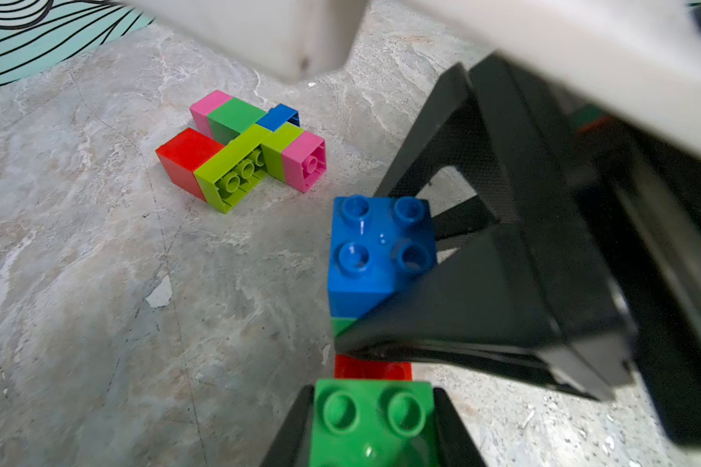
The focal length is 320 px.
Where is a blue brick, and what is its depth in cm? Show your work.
Pixel: (382, 231)
Endpoints: (381, 301), (383, 197)
Size in pixels = √((383 - 381)² + (301 - 197)²) = 104 px
Physical size ≈ 3.0 cm
Distance = focal length × physical size / size in pixels = 320 × 3.0 / 104 = 9.2 cm
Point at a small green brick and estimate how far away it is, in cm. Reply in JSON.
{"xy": [288, 131], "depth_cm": 25.7}
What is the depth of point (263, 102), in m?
0.331
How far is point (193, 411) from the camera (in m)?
0.167
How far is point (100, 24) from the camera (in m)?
0.412
